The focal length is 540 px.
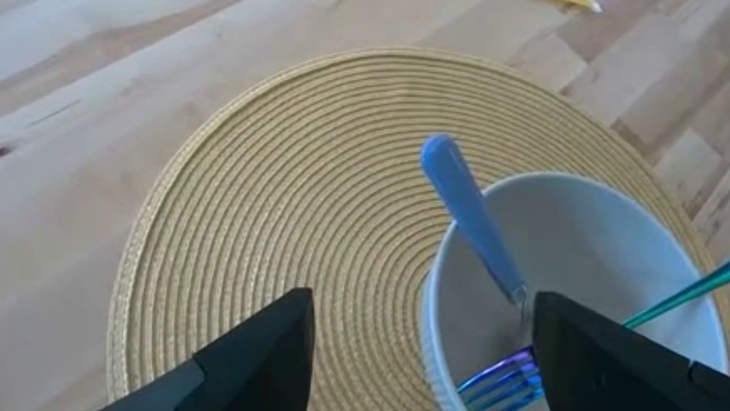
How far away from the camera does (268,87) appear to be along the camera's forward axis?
0.37m

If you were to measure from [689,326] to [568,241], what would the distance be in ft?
0.26

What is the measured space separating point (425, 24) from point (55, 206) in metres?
0.29

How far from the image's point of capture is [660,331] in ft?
0.99

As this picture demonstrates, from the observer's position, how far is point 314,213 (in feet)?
1.10

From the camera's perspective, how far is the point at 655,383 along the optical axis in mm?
67

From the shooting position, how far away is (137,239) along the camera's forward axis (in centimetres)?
30.2

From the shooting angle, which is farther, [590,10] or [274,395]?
[590,10]

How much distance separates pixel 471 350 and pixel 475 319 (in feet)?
0.06

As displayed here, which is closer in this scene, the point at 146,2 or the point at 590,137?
the point at 146,2

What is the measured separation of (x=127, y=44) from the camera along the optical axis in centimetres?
35.6

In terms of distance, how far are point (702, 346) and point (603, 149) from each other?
7.30 inches

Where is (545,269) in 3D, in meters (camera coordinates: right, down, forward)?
(0.112, 0.040, 0.331)

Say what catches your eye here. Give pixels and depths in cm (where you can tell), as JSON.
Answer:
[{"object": "blue-purple handle", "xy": [470, 219]}, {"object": "white bowl", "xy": [607, 263], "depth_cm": 31.9}, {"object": "round woven placemat", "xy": [279, 206], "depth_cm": 33.3}]

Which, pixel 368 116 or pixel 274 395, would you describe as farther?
pixel 368 116

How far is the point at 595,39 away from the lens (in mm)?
481

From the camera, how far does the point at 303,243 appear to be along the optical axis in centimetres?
32.6

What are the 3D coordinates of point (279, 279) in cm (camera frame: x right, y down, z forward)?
(-4.9, 4.3, 31.3)
